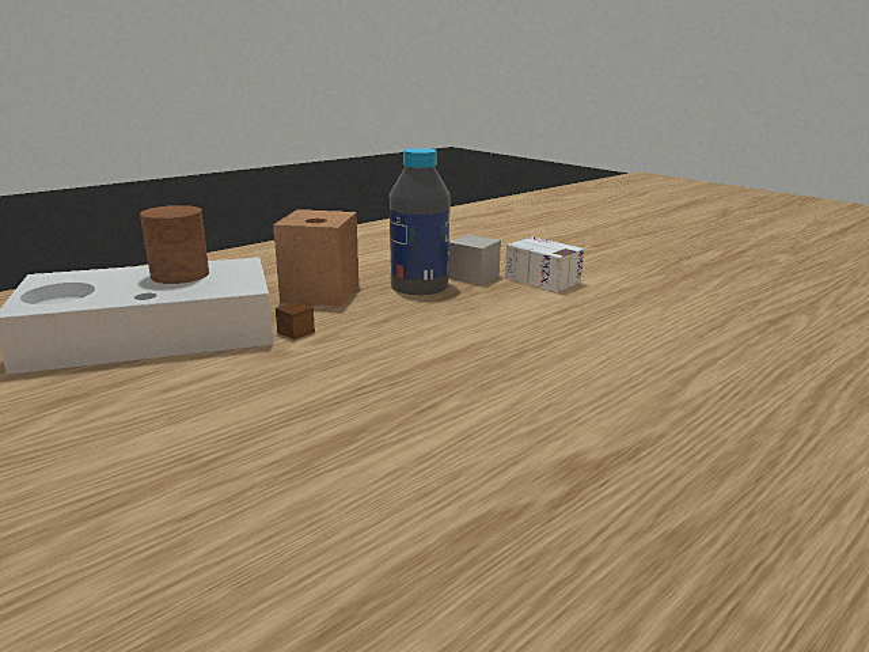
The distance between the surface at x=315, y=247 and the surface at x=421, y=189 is 10.8 cm.
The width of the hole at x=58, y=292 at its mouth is 4.9 cm.
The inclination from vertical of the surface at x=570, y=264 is 0°.
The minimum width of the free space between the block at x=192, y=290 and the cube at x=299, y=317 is 0.5 cm.
